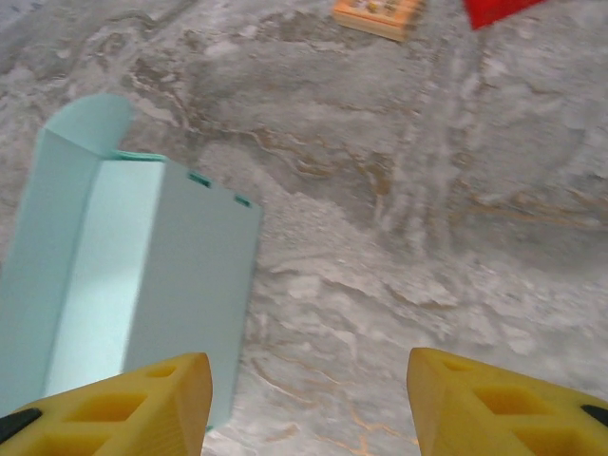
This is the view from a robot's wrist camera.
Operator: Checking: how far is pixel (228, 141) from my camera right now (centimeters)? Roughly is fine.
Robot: Maybe 30 centimeters.
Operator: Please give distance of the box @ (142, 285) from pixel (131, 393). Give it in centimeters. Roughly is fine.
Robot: It's about 11 centimeters.
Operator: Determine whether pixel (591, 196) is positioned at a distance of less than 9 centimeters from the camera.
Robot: no
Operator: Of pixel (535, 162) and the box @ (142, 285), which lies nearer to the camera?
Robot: The box @ (142, 285) is in front.
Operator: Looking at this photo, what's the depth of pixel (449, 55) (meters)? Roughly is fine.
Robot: Depth: 0.23 meters.
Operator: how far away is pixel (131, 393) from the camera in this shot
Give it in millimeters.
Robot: Approximately 71 millimeters.
